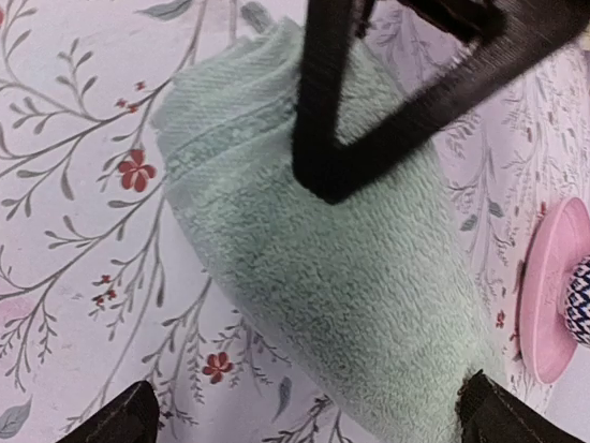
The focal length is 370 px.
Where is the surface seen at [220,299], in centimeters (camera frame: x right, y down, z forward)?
(-3.1, 3.3, 14.8)

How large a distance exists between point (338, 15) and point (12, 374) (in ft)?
0.531

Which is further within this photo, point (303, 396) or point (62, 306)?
point (303, 396)

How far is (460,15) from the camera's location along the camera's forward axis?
0.067 meters

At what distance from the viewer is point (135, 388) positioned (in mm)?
86

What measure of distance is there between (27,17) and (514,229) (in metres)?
0.347

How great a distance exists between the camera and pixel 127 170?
128mm

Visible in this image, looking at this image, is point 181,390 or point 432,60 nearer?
point 181,390

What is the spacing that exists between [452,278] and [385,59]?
5.82 inches

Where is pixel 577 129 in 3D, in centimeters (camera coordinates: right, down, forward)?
(37.7, -12.2, 37.6)

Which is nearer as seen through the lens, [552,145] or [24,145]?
[24,145]

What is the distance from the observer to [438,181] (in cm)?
9.1

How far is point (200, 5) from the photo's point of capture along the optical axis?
138 mm

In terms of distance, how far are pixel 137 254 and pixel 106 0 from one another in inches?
4.14

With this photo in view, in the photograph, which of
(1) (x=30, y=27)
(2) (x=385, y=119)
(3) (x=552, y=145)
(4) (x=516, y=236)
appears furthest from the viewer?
(3) (x=552, y=145)

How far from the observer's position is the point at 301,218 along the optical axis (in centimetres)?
8.9

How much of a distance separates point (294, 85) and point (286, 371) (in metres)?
0.131

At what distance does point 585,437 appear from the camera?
314 millimetres

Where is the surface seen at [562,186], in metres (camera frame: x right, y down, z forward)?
(0.303, -0.039, 0.336)

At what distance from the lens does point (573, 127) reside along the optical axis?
1.198 ft

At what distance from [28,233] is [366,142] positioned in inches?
4.69

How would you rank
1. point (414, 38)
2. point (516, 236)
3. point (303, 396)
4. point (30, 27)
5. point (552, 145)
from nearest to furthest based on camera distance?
point (30, 27)
point (303, 396)
point (414, 38)
point (516, 236)
point (552, 145)

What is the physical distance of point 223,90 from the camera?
0.083 meters
